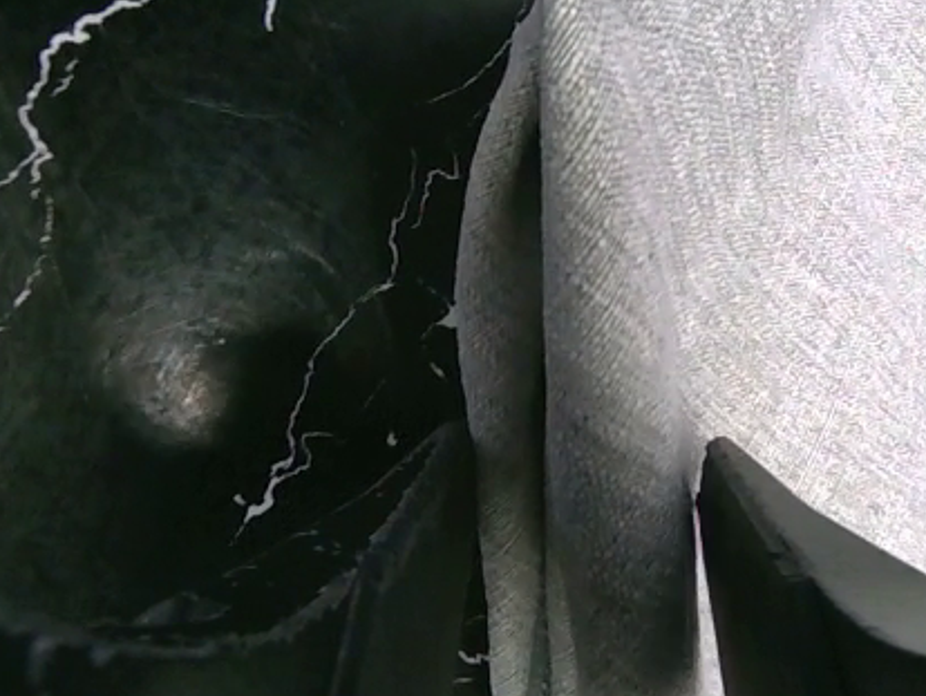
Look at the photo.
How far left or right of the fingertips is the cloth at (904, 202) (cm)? For the cloth at (904, 202): 7.7 centimeters right.
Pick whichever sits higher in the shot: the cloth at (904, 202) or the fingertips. The cloth at (904, 202) is higher in the shot.
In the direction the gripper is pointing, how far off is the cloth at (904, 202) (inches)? 3.2 inches or so.
